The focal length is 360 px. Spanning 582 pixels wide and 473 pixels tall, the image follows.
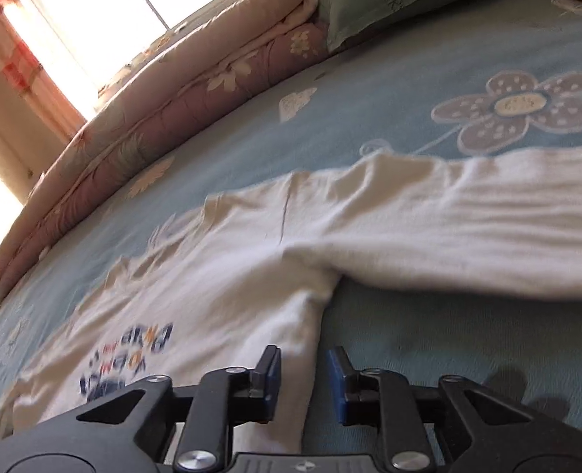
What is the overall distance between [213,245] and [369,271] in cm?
18.0

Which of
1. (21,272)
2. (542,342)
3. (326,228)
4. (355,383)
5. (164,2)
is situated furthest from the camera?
(164,2)

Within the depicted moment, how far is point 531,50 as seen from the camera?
0.301 meters

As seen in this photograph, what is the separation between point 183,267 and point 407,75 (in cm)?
34.1

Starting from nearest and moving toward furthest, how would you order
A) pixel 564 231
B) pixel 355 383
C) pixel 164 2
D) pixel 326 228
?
pixel 355 383
pixel 564 231
pixel 326 228
pixel 164 2

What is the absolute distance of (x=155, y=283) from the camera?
341 millimetres

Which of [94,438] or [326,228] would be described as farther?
[326,228]

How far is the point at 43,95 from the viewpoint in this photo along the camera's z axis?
6.681 ft

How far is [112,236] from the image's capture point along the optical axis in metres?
0.599

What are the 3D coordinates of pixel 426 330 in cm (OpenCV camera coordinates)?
(6.1, 4.2, 15.2)

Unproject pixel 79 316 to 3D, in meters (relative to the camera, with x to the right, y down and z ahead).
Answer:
(-0.288, 0.100, 0.421)

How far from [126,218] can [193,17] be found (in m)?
2.064

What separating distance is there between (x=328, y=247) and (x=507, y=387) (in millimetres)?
117

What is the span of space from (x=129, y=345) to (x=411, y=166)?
10.70 inches

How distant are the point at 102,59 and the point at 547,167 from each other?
112.21 inches

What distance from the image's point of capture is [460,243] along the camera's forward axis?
17.2 centimetres

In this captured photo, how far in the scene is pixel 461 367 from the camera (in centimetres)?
13.0

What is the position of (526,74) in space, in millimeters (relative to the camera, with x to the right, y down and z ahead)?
(225, -165, 273)

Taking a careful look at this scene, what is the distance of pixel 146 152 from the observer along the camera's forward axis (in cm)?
86.9

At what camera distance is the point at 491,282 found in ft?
0.464

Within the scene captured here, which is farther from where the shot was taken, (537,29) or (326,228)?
(537,29)

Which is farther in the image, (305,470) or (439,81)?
(439,81)

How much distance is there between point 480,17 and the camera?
17.92 inches
